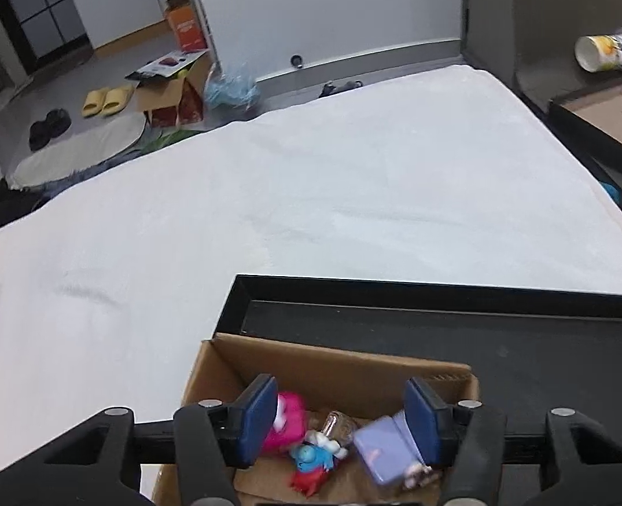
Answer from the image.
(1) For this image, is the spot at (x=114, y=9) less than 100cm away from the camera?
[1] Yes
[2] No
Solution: [2]
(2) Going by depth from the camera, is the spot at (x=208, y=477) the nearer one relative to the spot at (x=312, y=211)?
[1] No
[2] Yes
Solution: [2]
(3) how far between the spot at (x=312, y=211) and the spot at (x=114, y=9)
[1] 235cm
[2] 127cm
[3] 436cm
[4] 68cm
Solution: [1]
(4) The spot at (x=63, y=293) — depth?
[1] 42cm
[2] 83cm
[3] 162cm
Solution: [1]
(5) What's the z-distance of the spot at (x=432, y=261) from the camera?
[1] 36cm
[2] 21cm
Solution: [1]
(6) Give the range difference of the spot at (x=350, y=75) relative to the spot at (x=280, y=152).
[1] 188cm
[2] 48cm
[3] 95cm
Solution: [3]
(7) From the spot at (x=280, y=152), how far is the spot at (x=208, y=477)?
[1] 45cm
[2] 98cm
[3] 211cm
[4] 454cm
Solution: [1]
